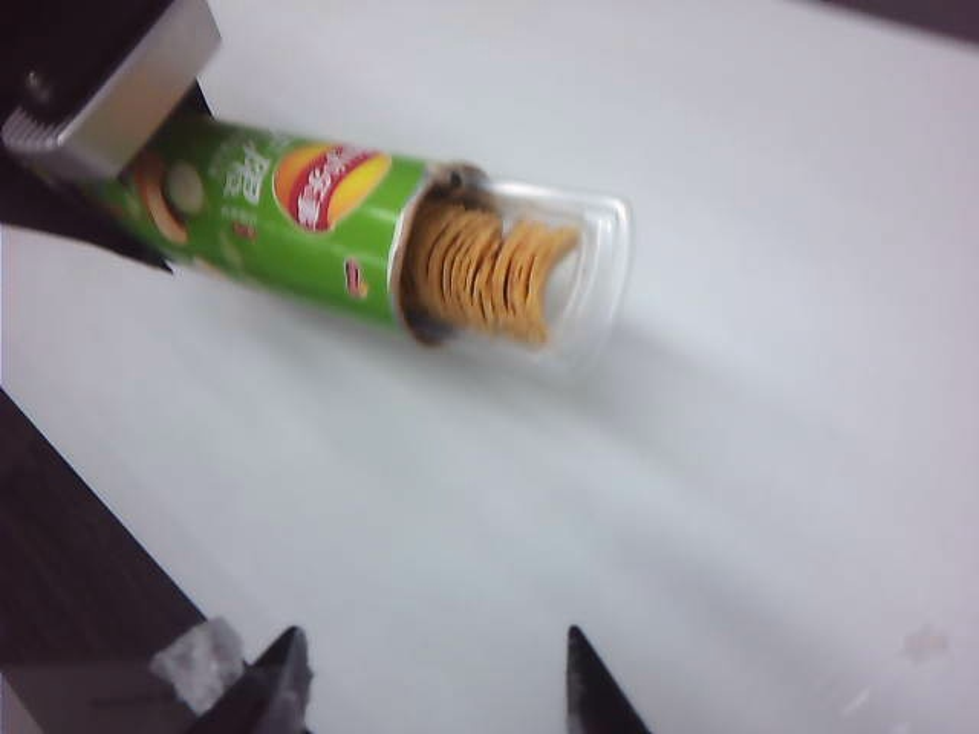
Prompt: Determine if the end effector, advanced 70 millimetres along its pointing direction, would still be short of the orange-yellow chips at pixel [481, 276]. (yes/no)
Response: yes

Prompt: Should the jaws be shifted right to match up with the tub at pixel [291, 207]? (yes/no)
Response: no

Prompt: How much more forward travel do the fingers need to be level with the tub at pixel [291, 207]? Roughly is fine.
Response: Roughly 164 millimetres.

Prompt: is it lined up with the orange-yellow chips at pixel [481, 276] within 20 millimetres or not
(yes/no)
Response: yes

